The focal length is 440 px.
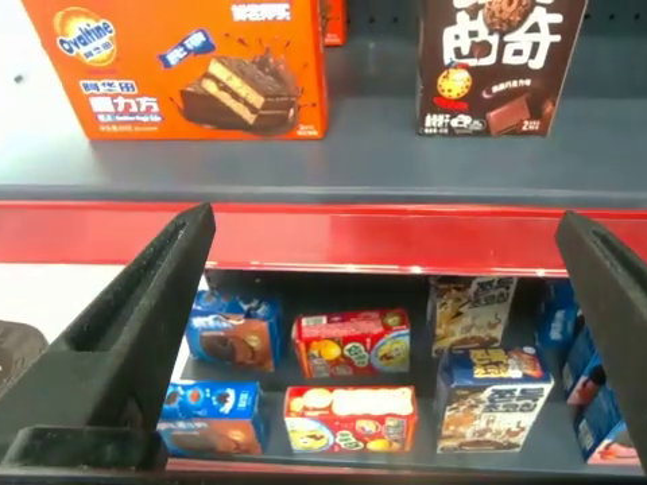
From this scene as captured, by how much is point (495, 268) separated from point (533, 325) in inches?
18.41

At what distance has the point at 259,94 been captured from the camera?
291 mm

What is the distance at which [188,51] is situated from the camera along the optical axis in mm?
279

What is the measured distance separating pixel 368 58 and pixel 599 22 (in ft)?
0.814

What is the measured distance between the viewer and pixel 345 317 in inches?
23.89

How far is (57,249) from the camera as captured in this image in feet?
0.971

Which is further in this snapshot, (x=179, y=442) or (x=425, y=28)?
(x=179, y=442)

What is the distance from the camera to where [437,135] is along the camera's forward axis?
305 mm

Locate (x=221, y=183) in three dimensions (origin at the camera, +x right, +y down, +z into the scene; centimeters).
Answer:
(-6.2, -3.6, 27.8)

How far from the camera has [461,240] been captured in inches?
9.99

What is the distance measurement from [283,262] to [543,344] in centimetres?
52.3

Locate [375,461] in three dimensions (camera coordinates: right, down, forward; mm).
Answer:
(64, 268, 532)

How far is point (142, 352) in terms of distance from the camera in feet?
0.271

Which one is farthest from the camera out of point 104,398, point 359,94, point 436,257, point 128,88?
point 359,94

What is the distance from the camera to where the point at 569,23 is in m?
0.250

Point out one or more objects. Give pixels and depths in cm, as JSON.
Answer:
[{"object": "red strip", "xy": [378, 236], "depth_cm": 26.0}]

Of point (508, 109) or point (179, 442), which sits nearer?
point (508, 109)

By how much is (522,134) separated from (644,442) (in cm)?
25.8
